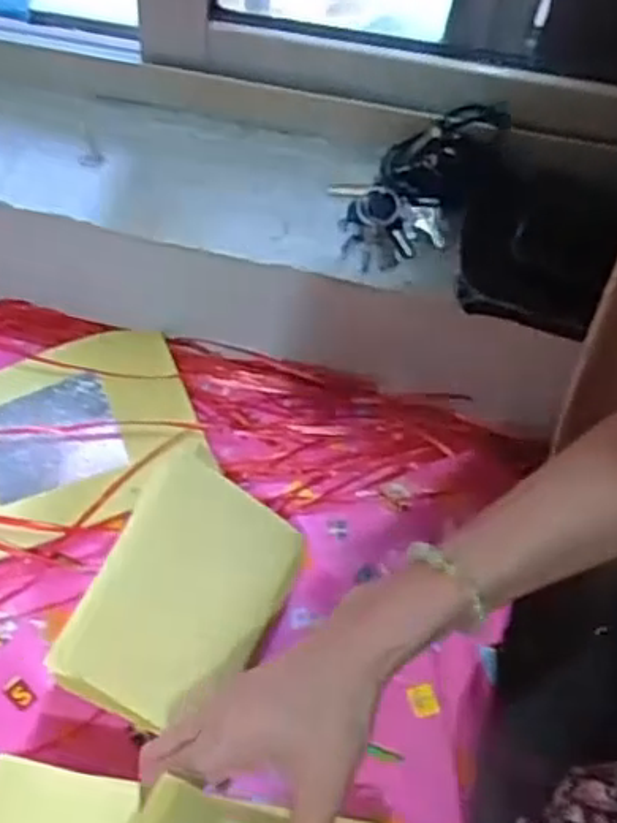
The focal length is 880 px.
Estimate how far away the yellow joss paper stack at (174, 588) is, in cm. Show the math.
Opposite edges: (244, 490), (115, 715)
Actual span ~ 17.5 cm
Span in the image = sqrt((244 - 115)**2 + (715 - 490)**2) = 259 px
Depth = focal length * actual span / span in the image = 880 * 17.5 / 259 = 59.5 cm
